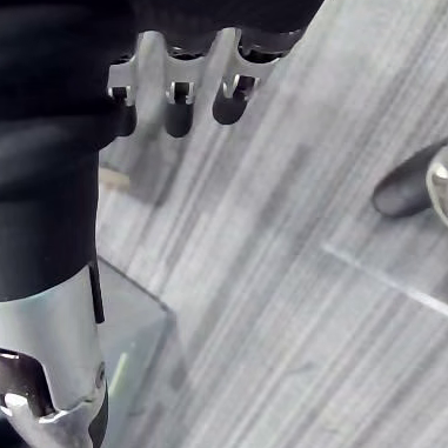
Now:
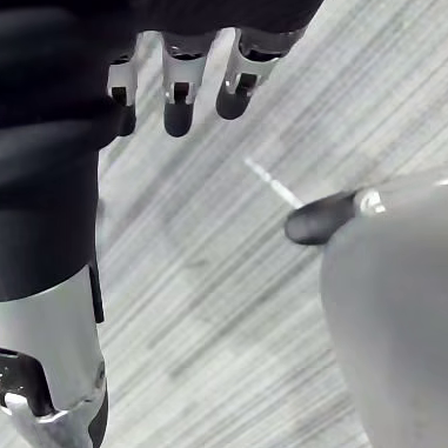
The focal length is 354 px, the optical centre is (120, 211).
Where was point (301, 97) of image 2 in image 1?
[352, 162]
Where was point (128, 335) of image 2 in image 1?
[234, 444]
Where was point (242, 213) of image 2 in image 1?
[325, 295]
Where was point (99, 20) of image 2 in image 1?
on the gripper
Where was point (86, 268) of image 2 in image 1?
on the gripper
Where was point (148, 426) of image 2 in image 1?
out of view
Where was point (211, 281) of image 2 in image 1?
[312, 374]
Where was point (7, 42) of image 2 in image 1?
on the gripper
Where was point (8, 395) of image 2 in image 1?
on the gripper
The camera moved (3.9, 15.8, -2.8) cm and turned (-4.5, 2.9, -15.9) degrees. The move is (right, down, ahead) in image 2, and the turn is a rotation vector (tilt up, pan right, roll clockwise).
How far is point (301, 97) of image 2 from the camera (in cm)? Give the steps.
Match in image 1: (352, 162)
Lens distortion: small
Corrected for the turn = (352, 162) rotated by (4.5, -2.9, 15.9) degrees = (337, 198)
Parallax in y = 198 - 97 = 101 px
Pixels from centre = 198 - 211 = -13 px
Depth = (focal length × move down - pixels from centre × move ahead) / parallax = (354 × 15.8 - (-13) × (-2.8)) / 101 = (5593.2 - 36.4) / 101 = 5556.8 / 101 = 55.0 cm
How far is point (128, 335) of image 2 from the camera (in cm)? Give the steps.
Match in image 1: (234, 444)
Lens distortion: small
Corrected for the turn = (234, 444) rotated by (4.5, -2.9, 15.9) degrees = (150, 422)
Parallax in y = 422 - 335 = 87 px
Pixels from centre = 422 - 211 = 211 px
Depth = (focal length × move down - pixels from centre × move ahead) / parallax = (354 × 15.8 - 211 × (-2.8)) / 87 = (5593.2 - (-590.8)) / 87 = 6184 / 87 = 71.1 cm
